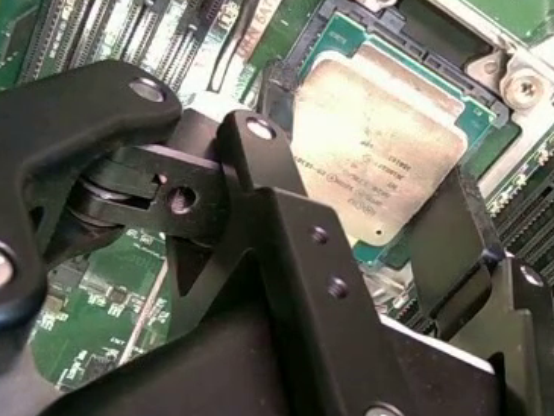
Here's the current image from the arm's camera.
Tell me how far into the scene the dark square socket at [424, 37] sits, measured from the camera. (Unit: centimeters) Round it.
14 centimeters
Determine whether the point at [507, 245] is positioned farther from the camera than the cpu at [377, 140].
yes
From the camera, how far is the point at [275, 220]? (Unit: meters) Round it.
0.09 meters
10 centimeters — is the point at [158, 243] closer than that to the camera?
no
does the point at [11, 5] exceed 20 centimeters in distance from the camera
no
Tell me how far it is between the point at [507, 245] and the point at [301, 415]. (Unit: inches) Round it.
5 inches
